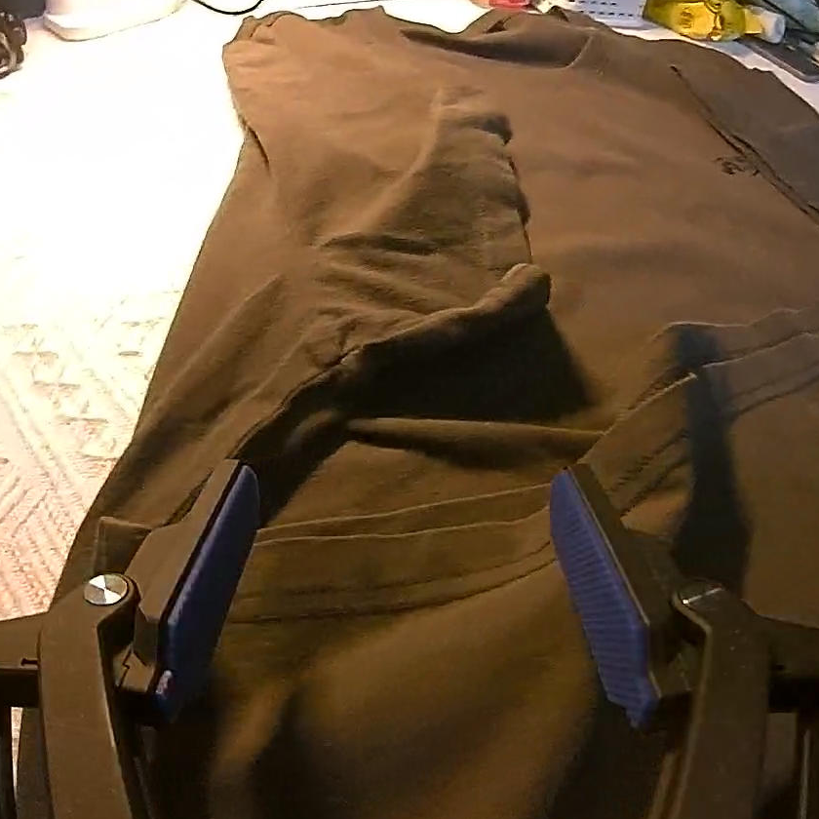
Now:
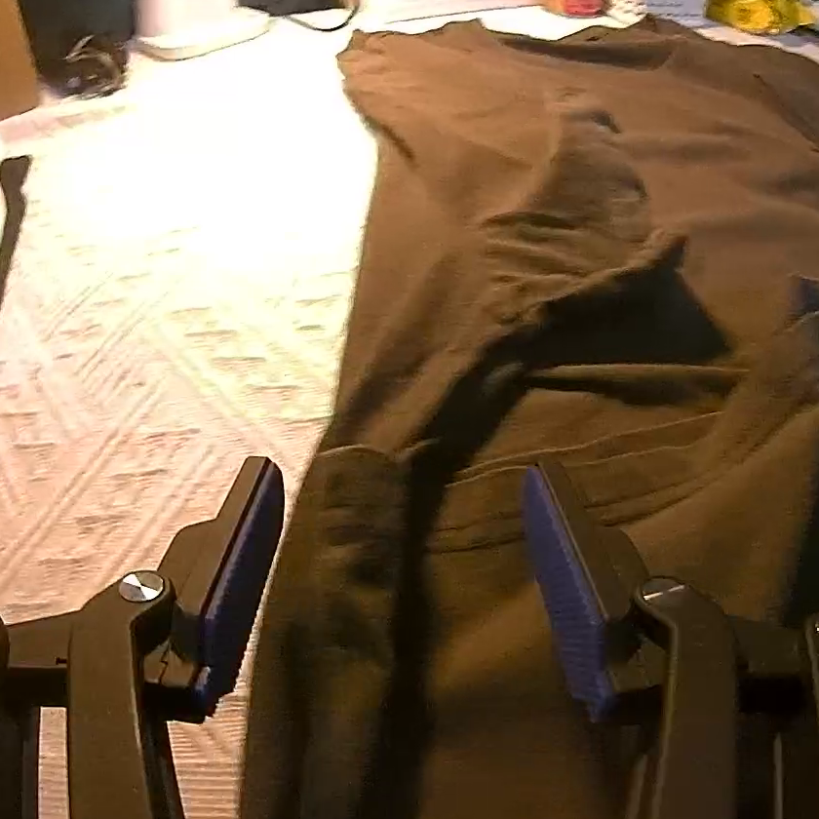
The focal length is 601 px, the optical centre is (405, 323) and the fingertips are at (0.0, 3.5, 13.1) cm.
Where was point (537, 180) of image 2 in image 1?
[396, 197]
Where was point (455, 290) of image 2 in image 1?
[277, 323]
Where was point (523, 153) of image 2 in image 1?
[394, 162]
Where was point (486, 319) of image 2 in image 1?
[302, 360]
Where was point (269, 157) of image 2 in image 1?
[133, 155]
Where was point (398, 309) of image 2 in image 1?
[209, 343]
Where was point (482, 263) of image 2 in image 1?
[314, 292]
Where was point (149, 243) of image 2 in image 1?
[0, 248]
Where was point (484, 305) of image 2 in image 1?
[304, 343]
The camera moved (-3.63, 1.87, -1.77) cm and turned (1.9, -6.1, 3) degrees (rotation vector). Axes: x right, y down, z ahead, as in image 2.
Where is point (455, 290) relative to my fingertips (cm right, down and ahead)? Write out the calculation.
Match in image 1: (277, 323)
Lens distortion: small
Corrected for the turn = (277, 323) rotated by (-1.9, 6.1, -3) degrees = (343, 348)
Parallax in x = 343 − 455 = -112 px
Pixels from centre = 343 − 405 = -62 px
Depth = (focal length × move right − pixels from centre × move ahead) / parallax = (601 × (-3.63) − (-62) × (-1.77)) / (-112) = (-2181.63 − 109.74) / (-112) = -2291.37 / (-112) = 20.5 cm
Right of the camera = (x − centre x) × depth / focal length = (455 − 405) × 20.5 / 601 = 1.7 cm
Down from the camera = (y − centre y) × depth / focal length = (290 − 323) × 20.5 / 601 = -1.1 cm
Offset = (right, down, depth) − fingertips = (1.7, -1.1, 20.5) − (0.0, 3.5, 13.1) = (1.7, -4.6, 7.4) cm
Would closing now pinch that exact spot? no
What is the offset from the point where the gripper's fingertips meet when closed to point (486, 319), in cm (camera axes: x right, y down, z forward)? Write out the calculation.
Match in image 1: (302, 360)
Lens distortion: small
Corrected for the turn = (302, 360) rotated by (-1.9, 6.1, -3) degrees = (369, 383)
Parallax in x = 369 − 486 = -117 px
Pixels from centre = 369 − 405 = -36 px
Depth = (focal length × move right − pixels from centre × move ahead) / parallax = (601 × (-3.63) − (-36) × (-1.77)) / (-117) = (-2181.63 − 63.72) / (-117) = -2245.35 / (-117) = 19.2 cm
Right of the camera = (x − centre x) × depth / focal length = (486 − 405) × 19.2 / 601 = 2.6 cm
Down from the camera = (y − centre y) × depth / focal length = (319 − 323) × 19.2 / 601 = -0.1 cm
Offset = (right, down, depth) − fingertips = (2.6, -0.1, 19.2) − (0.0, 3.5, 13.1) = (2.6, -3.6, 6.1) cm
Would closing now pinch that exact spot? no
